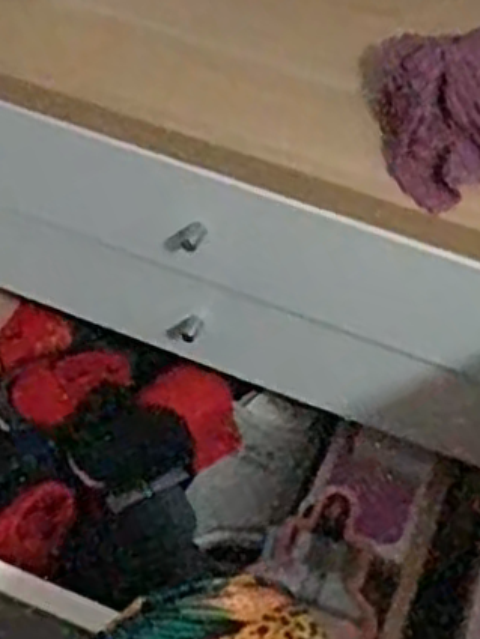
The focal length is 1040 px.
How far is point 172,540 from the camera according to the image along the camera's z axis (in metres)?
0.726

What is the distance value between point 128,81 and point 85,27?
0.123 ft

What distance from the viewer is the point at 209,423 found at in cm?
74.0

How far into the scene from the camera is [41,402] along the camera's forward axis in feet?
2.481

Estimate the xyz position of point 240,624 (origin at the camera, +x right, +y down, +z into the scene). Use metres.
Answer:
(0.000, 0.132, 0.462)

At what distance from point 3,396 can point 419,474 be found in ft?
0.983

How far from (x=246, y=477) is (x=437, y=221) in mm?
271

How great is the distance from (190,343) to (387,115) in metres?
0.209

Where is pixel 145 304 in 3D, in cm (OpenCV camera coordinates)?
(-5.9, -1.0, 65.6)

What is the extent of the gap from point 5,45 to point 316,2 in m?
0.188

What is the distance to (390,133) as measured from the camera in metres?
0.525

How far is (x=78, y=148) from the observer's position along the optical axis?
0.578m

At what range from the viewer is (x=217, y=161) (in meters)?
0.552

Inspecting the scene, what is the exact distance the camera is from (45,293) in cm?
69.1

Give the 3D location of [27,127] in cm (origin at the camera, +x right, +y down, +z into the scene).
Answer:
(-11.7, -10.7, 57.5)

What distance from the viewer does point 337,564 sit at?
0.709 m

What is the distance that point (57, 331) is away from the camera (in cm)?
76.0
